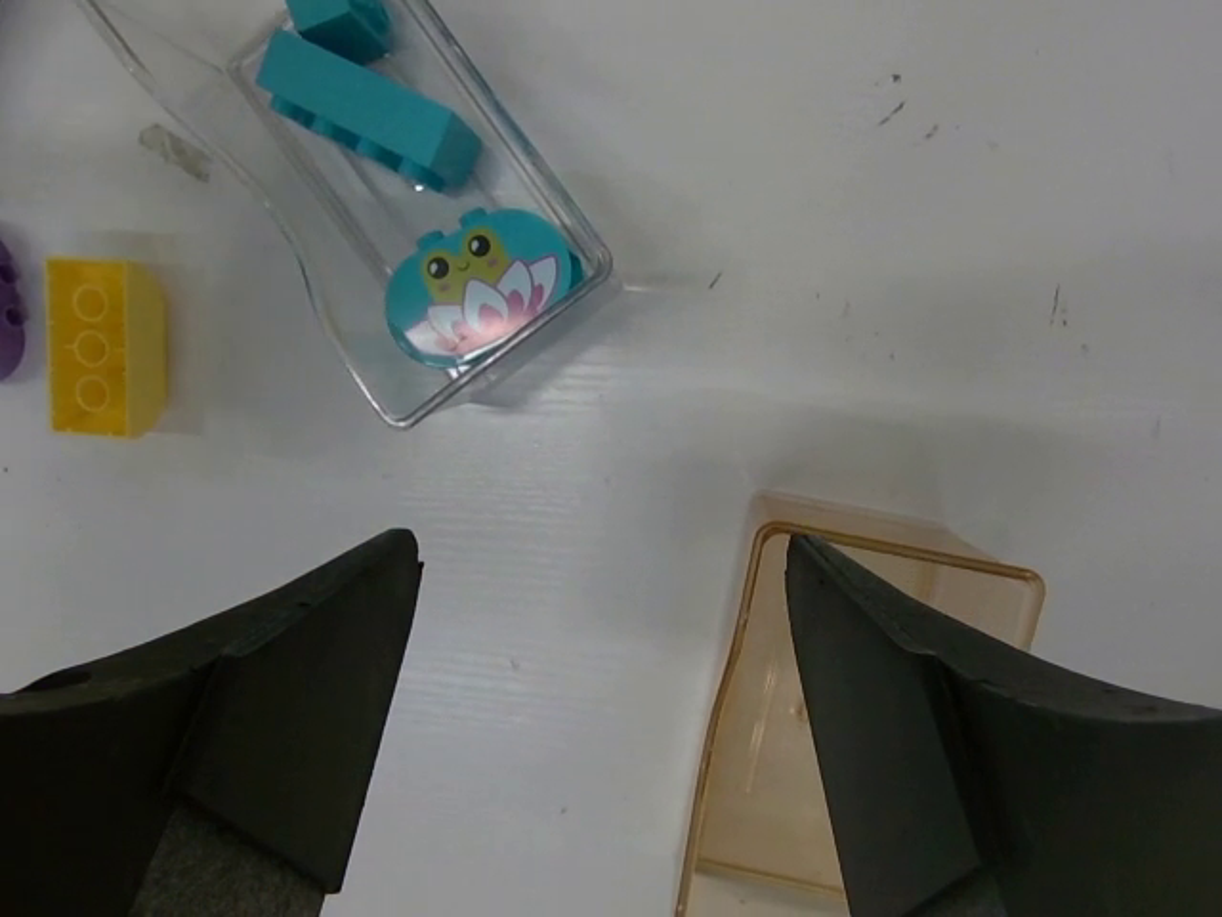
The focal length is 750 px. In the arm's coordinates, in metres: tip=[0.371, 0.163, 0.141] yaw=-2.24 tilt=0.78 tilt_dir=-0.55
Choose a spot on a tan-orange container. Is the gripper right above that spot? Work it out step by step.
Tan-orange container: at (768, 774)
Where the gripper would land: (654, 473)
Error right in the picture ≈ 0.044 m
Error up in the picture ≈ -0.113 m
Picture right, in the arm's axes = (cos(yaw), sin(yaw)) = (cos(-2.24), sin(-2.24)) = (-0.620, -0.784)
Picture up, in the arm's axes = (-sin(yaw), cos(yaw)) = (0.784, -0.620)
Move = error right × picture right + error up × picture up = 0.044 × (-0.620, -0.784) + (-0.113) × (0.784, -0.620) = (-0.116, 0.036) m
New position = tip + move = (0.371, 0.163) + (-0.116, 0.036) = (0.255, 0.199) m
Distance to move = √((-0.116)² + 0.036²) = 0.121 m
Lined up (within 0.02 m)? 0.121 ≥ 0.02, so no
